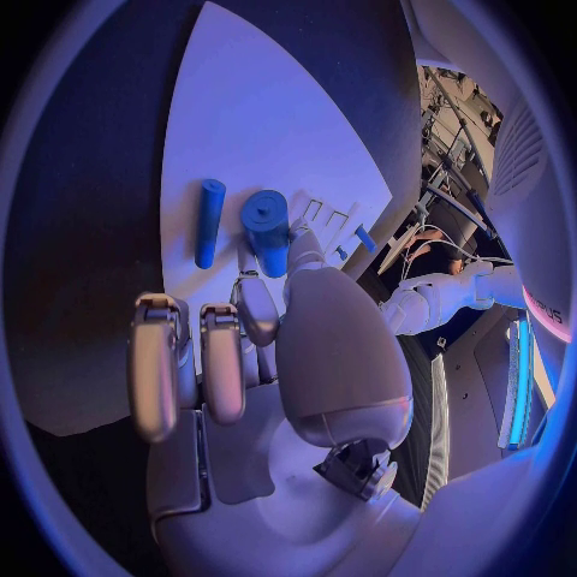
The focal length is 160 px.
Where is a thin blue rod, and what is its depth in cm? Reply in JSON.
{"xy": [209, 220], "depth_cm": 8.7}
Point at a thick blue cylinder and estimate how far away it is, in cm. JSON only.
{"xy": [265, 227], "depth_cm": 10.5}
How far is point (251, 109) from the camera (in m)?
0.069
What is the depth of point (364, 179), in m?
0.186
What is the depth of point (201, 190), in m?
0.079
